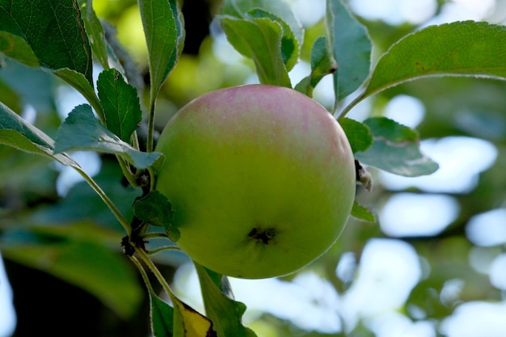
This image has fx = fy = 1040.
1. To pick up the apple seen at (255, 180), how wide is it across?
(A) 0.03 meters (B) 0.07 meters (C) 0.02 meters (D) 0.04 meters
(B) 0.07 meters
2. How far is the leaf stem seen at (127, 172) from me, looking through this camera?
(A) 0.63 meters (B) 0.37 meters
(B) 0.37 meters
